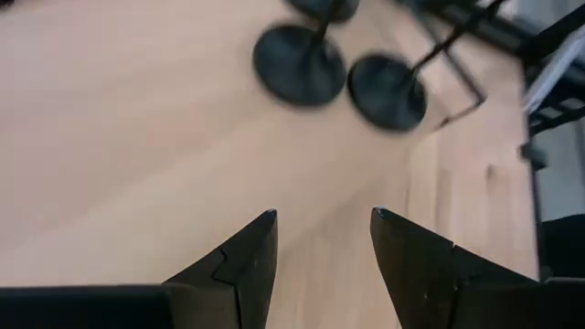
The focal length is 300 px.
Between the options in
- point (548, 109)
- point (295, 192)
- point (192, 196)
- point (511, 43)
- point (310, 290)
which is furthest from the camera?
point (548, 109)

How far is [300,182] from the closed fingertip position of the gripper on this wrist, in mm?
78

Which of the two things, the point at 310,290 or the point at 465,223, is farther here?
the point at 465,223

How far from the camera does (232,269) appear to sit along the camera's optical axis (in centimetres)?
6.4

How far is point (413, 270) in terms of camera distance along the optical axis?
0.246 feet

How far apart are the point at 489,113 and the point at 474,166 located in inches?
4.57

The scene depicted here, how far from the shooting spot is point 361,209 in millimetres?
362

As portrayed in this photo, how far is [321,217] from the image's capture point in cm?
18.4

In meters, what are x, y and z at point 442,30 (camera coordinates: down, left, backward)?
(-0.243, -0.262, -0.520)

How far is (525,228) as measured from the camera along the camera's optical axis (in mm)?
445

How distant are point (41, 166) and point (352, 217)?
0.959 feet

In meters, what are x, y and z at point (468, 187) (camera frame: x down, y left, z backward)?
(0.029, -0.254, -0.430)

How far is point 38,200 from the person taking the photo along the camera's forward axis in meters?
0.14

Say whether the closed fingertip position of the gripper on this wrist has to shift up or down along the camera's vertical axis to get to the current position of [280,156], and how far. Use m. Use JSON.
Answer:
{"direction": "up", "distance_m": 0.026}

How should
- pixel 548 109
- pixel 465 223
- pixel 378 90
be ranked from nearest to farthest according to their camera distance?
1. pixel 378 90
2. pixel 465 223
3. pixel 548 109

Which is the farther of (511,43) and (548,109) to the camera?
(548,109)

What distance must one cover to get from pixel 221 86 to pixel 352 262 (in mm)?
247

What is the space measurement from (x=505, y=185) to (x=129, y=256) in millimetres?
515

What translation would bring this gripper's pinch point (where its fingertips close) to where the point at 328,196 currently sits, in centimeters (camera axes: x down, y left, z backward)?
(-0.1, -1.1, -8.1)

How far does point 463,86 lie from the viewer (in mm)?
495

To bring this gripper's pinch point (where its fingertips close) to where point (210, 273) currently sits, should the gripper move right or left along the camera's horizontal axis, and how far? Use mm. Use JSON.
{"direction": "left", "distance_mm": 28}

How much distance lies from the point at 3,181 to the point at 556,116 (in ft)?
2.96

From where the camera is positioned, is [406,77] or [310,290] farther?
[310,290]

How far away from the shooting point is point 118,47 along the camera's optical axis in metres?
0.17

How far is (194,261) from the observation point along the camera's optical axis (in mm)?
154

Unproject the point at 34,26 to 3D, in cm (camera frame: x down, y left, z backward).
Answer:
(-7.9, 14.5, -16.3)

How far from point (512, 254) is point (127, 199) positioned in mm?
493
